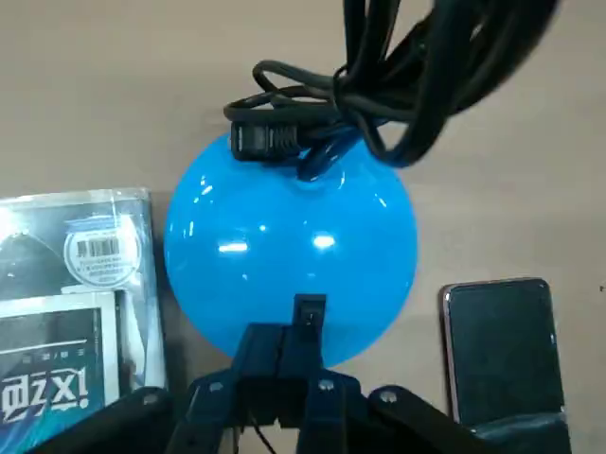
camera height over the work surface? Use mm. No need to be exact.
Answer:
Approx. 202 millimetres.
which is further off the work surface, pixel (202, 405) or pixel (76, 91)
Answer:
Pixel (202, 405).
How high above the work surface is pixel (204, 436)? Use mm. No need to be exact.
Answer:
Approx. 119 millimetres.
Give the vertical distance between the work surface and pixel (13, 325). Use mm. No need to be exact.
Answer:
Approx. 16 millimetres.
